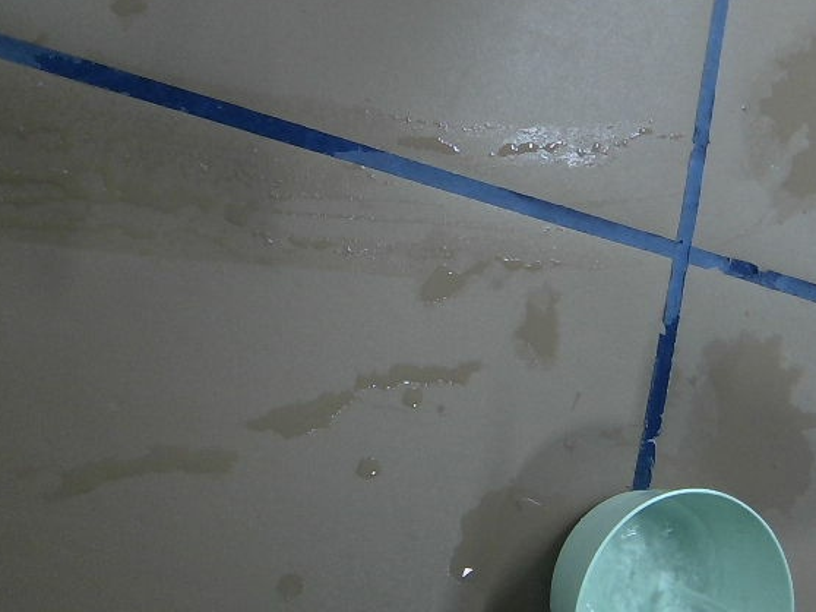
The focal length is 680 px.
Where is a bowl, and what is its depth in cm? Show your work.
Location: (676, 560)
Edges: (560, 550), (783, 550)
Apparent span = 783 − 560 = 223 px
Actual span ≈ 10.6 cm
Depth = focal length × actual span / apparent span = 680 × 10.6 / 223 = 32.3 cm
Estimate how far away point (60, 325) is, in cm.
27.8
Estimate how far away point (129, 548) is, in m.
0.28
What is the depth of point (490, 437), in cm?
33.1
